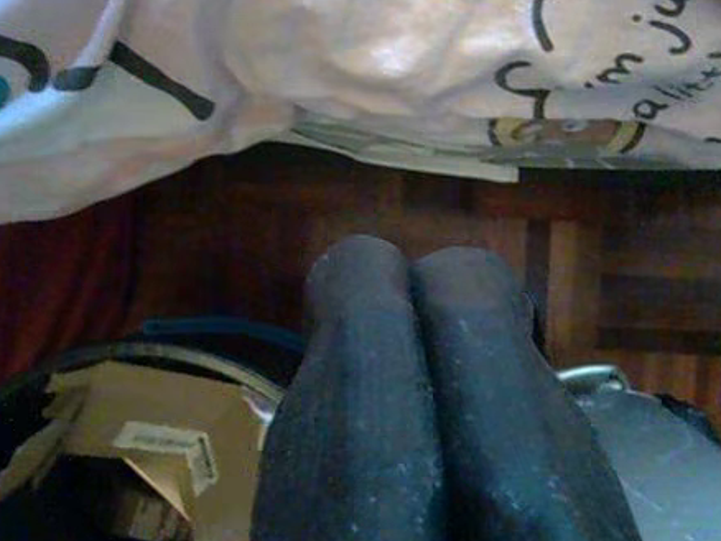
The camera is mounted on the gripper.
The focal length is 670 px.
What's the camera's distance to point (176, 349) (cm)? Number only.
42.1
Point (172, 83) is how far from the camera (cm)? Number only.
28.5
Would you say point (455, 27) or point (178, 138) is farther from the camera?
point (178, 138)
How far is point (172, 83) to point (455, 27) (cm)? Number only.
12.3
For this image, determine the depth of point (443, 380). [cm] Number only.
6.7
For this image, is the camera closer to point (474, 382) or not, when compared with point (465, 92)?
Yep
